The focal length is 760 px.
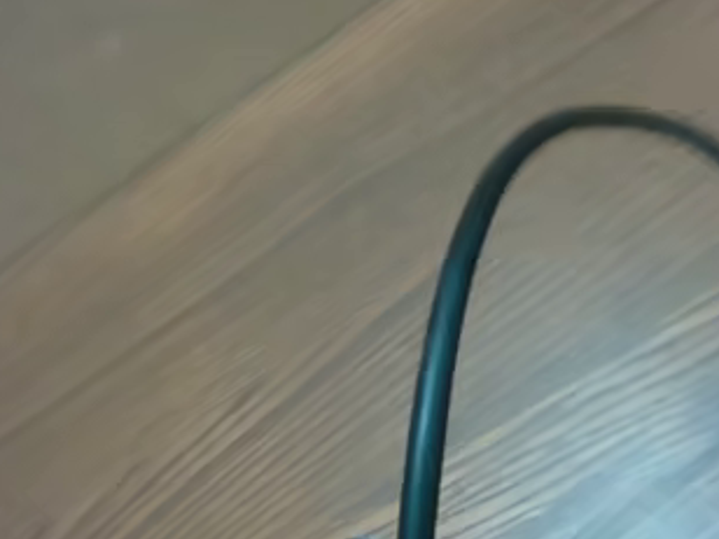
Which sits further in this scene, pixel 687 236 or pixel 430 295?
pixel 430 295

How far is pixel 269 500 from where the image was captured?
482 millimetres

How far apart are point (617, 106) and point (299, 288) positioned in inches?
9.90

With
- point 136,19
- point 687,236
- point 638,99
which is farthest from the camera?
point 136,19

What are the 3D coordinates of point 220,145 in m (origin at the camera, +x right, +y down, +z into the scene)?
(-0.114, -0.103, 0.650)

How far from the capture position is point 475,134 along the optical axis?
53.9cm

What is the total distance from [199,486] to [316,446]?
8.9 centimetres

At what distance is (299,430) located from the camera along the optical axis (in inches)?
19.50

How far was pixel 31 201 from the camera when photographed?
0.665 m

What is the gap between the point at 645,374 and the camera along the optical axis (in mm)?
413

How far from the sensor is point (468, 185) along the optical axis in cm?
52.3

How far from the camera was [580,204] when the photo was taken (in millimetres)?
478

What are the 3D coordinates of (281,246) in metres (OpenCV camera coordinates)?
(-0.057, -0.017, 0.572)

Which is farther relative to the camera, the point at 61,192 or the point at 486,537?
the point at 61,192

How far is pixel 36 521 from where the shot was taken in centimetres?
55.9

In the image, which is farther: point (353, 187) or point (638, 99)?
point (353, 187)

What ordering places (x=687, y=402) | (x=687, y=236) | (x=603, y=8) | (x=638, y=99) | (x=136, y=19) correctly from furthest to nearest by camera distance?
(x=136, y=19) → (x=603, y=8) → (x=638, y=99) → (x=687, y=236) → (x=687, y=402)

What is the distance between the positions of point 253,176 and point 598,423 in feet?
1.112

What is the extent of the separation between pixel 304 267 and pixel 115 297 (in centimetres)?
17.3

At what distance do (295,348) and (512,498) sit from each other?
0.607 feet

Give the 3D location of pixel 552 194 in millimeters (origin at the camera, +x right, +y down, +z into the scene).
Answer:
(127, -49, 490)

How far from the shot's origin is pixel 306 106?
0.626 meters

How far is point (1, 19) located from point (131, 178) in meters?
0.168
